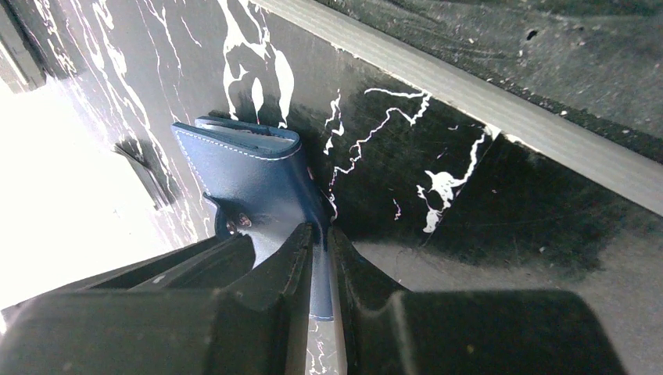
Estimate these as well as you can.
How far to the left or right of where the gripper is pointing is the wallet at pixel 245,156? 29 mm left
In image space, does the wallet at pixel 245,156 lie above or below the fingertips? above
